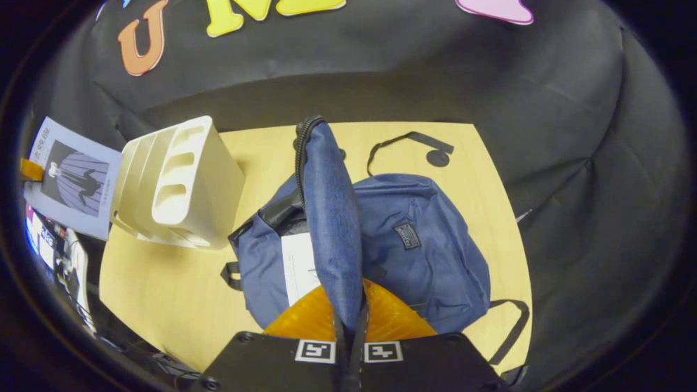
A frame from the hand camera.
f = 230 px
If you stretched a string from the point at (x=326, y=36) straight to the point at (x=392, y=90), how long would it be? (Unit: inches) ~8 inches
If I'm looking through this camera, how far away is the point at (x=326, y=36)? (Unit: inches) Maybe 15 inches.
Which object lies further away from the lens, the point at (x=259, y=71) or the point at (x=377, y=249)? I think the point at (x=259, y=71).
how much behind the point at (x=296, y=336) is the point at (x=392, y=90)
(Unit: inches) Close to 16 inches.
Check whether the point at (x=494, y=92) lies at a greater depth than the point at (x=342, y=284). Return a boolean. True
